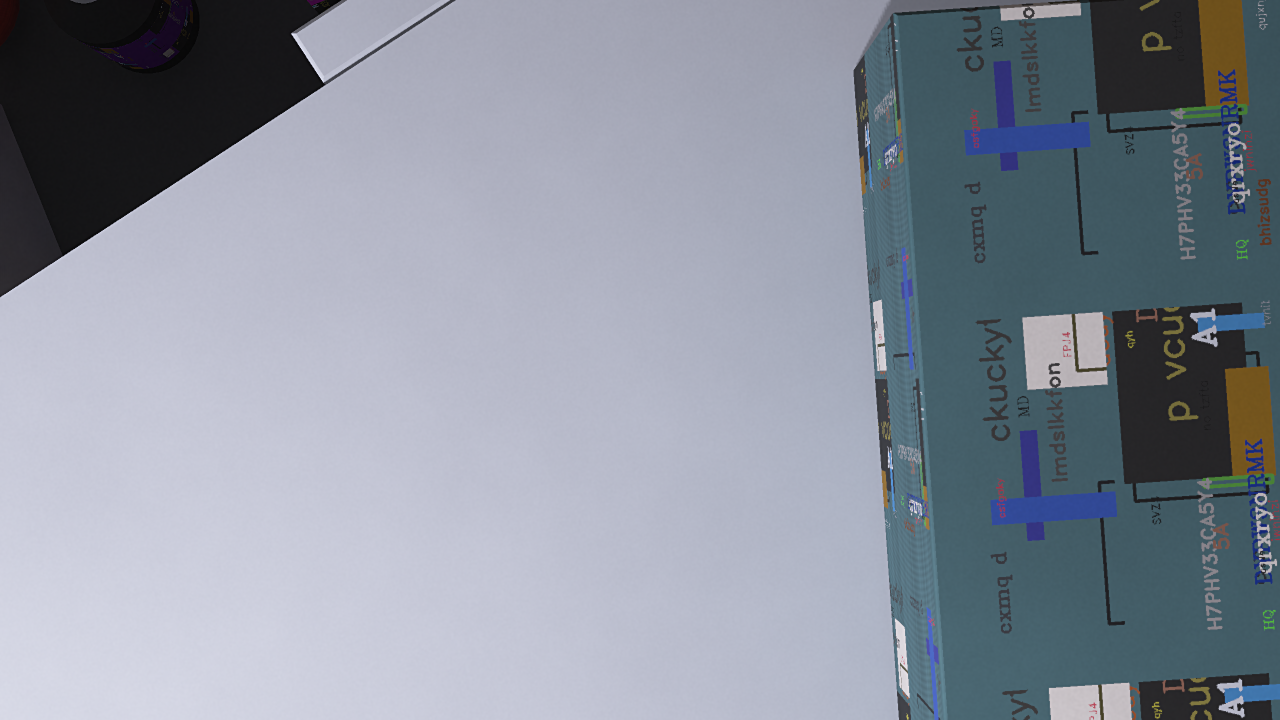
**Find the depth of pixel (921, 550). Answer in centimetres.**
Approximately 34.7 cm

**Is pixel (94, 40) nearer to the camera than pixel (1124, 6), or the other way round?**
Pixel (1124, 6)

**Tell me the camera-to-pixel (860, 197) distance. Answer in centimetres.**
Approximately 39.9 cm

